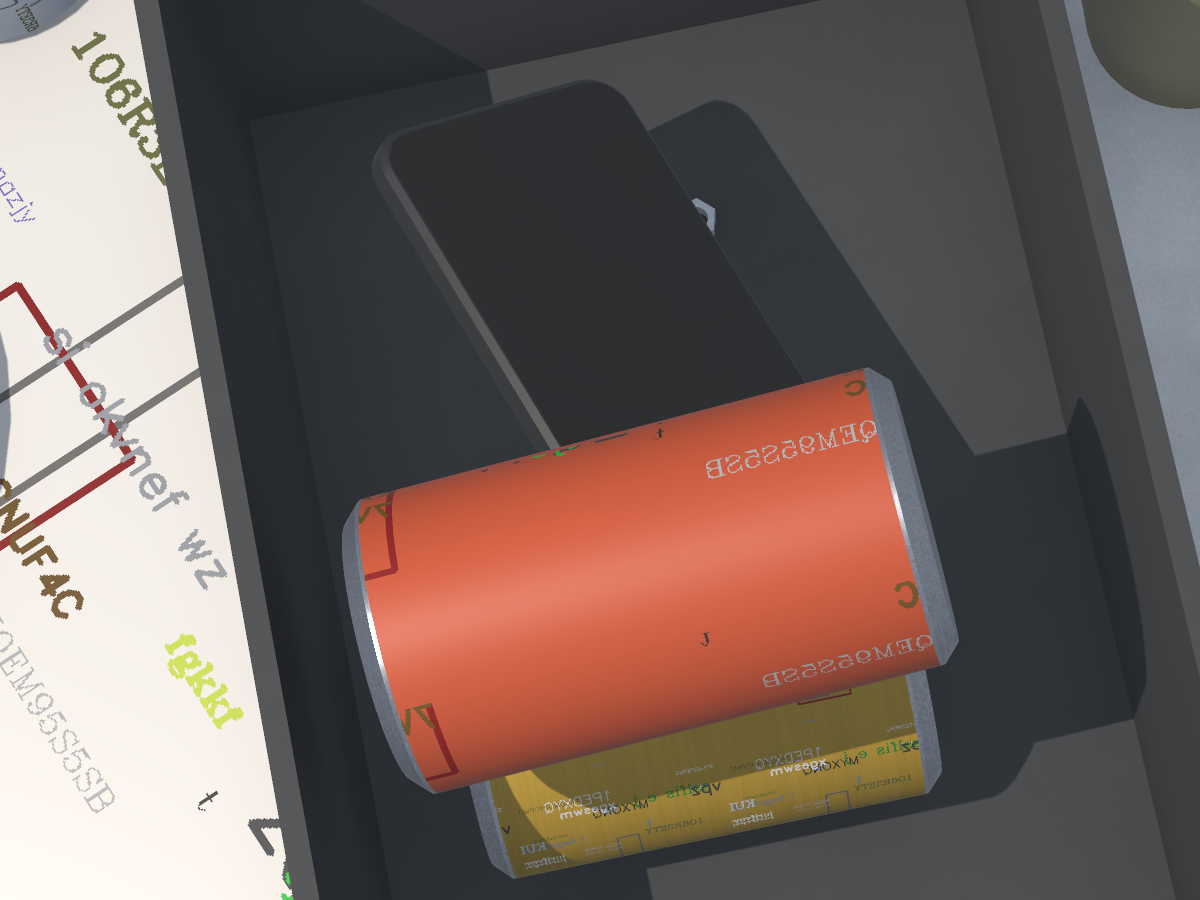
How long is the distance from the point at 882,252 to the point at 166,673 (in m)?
0.212

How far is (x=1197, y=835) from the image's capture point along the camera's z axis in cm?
95.3

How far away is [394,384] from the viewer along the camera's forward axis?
1.084 metres

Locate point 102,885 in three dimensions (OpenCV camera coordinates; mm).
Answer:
(-125, 109, 1060)

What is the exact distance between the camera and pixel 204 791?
3.492ft

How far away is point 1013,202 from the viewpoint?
1.083 m

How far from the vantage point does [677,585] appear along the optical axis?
88.1cm

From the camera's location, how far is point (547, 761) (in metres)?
0.907

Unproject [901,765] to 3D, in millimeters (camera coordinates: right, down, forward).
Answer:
(71, 74, 995)

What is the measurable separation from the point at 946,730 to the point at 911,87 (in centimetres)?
16.9

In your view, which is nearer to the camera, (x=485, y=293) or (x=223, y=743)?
(x=485, y=293)

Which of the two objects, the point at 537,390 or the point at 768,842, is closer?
the point at 537,390

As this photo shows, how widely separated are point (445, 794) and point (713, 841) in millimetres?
68

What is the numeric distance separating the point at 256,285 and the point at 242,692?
0.109 meters

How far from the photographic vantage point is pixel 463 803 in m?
1.056

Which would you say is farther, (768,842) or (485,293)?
(768,842)

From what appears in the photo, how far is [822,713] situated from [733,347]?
8.8 cm

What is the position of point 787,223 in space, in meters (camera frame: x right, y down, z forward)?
(0.048, -0.058, 1.088)

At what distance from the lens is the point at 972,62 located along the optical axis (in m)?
1.095

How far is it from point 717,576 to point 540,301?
0.401 feet

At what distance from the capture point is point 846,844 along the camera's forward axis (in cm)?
104.6
